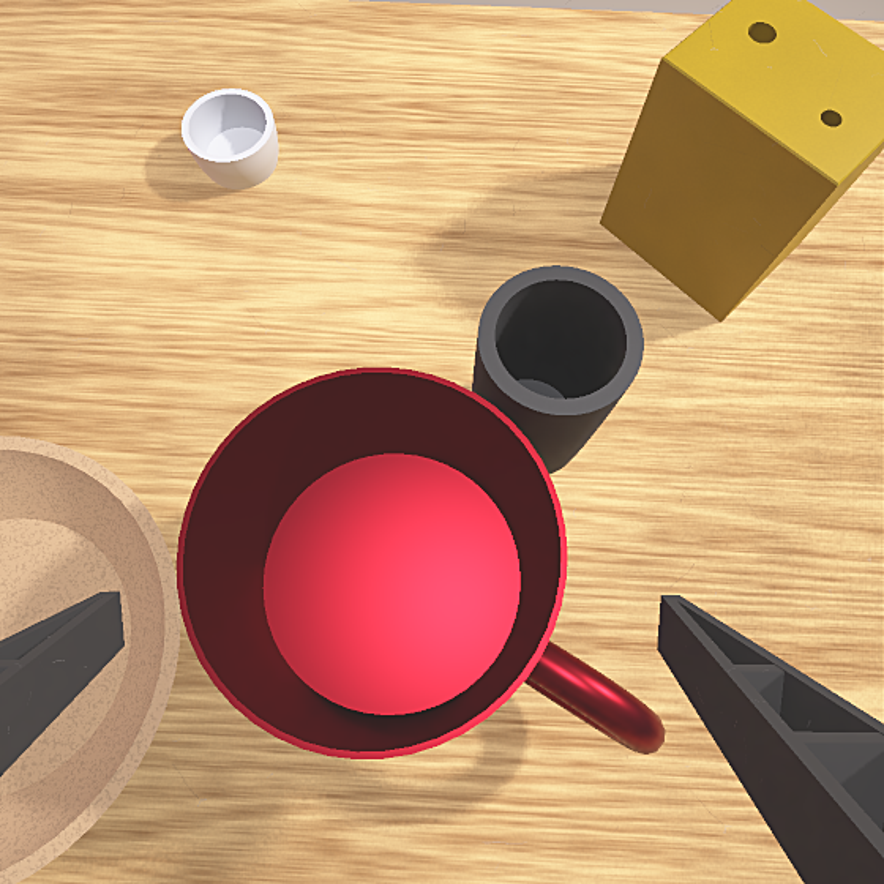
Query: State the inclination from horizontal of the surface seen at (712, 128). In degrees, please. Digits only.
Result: 90
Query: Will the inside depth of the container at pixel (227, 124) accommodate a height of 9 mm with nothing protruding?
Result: Yes.
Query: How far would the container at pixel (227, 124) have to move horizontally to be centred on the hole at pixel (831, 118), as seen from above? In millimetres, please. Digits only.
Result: 194
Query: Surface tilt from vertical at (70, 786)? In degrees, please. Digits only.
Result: 45
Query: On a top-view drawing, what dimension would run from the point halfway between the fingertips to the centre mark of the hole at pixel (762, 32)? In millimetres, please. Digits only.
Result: 192
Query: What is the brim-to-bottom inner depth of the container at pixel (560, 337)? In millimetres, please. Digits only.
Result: 63
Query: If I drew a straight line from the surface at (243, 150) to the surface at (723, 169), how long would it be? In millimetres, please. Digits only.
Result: 180
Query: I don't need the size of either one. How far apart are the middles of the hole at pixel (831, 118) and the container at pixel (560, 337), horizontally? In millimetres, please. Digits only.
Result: 97
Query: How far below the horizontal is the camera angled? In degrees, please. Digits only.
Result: 72
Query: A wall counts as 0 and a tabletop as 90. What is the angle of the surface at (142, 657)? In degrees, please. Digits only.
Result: 46
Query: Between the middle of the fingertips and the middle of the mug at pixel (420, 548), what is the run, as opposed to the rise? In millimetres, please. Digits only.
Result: 17
